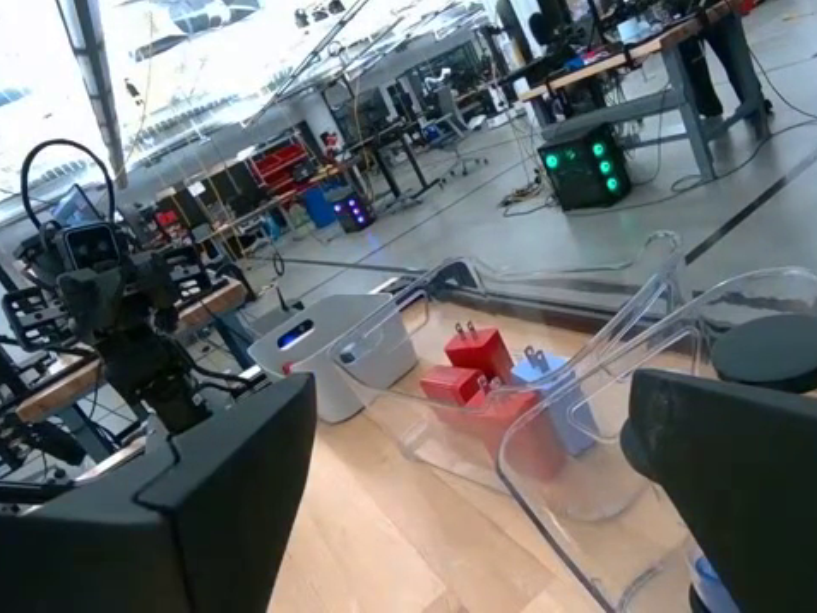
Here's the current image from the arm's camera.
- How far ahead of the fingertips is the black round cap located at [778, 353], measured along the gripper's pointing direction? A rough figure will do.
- 4 in
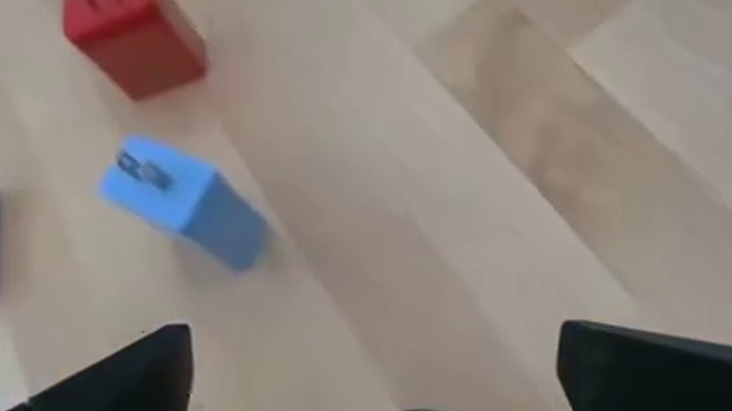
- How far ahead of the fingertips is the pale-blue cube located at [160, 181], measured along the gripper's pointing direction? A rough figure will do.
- 5 in
